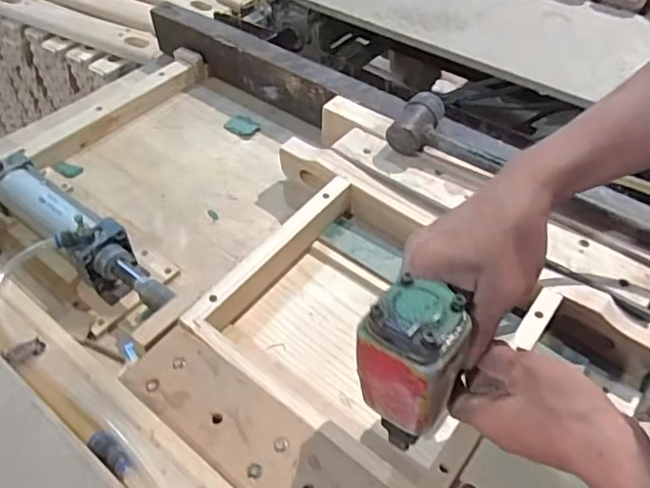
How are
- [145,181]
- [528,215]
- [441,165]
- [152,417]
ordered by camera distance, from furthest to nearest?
[145,181], [441,165], [152,417], [528,215]

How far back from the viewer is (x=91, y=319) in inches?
23.41

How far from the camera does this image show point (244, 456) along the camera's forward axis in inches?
17.46

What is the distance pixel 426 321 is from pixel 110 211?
0.536m

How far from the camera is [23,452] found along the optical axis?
35.3cm

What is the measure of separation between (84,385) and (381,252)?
35.5cm

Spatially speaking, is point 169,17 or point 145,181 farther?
point 169,17

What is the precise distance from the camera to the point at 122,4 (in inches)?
45.37

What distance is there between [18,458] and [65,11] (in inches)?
40.91

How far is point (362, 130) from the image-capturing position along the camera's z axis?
726 millimetres

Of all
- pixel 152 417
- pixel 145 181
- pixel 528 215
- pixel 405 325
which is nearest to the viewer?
pixel 405 325

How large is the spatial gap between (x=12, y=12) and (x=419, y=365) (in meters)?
1.205

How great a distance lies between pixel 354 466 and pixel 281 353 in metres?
0.159

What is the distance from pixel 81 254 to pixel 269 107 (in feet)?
1.390

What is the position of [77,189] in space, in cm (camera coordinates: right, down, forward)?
(-34.6, -7.6, 73.8)

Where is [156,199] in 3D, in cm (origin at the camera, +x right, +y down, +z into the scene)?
(-23.3, -6.2, 73.6)

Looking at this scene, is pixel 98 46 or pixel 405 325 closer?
pixel 405 325

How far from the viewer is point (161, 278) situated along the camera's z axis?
643 millimetres

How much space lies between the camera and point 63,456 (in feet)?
1.159

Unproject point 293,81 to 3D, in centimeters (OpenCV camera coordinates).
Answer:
(-4.8, -24.6, 81.0)

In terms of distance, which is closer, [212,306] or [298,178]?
[212,306]

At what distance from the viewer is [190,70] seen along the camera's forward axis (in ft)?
2.925

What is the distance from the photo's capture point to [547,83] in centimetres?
72.4
